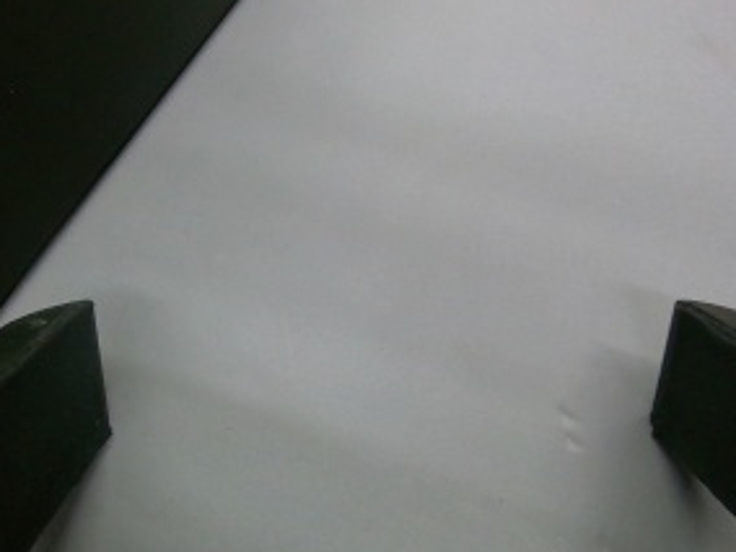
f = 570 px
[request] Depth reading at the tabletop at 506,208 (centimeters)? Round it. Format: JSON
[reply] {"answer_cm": 12}
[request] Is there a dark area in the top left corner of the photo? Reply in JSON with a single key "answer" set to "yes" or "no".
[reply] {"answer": "yes"}
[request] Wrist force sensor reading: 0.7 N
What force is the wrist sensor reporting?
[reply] The wrist sensor is reporting a force of 0.7 N.
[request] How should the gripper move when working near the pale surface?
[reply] Lower it slowly and gently so the fingertips don't scrape or dent the surface.
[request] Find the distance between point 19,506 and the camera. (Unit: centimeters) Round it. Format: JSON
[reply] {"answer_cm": 6}
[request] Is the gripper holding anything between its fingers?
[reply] No, nothing.
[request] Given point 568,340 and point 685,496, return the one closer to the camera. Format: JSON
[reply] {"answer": "point 685,496"}
